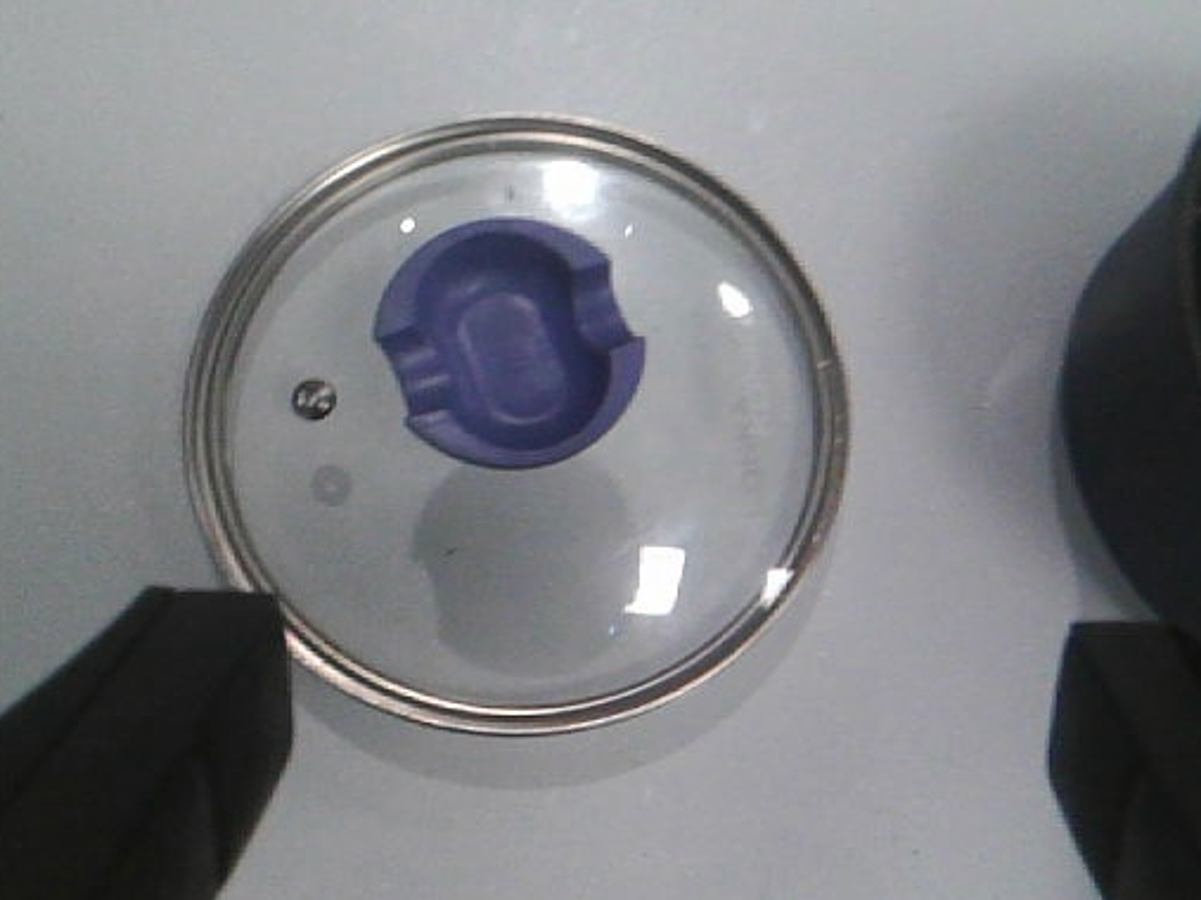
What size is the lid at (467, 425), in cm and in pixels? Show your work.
Real size ~ 17.3 cm
Endpoints: (185, 425), (844, 425)
Apparent size = 844 - 185 = 659 px
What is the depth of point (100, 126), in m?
0.331
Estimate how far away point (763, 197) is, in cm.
34.3
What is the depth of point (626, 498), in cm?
31.0
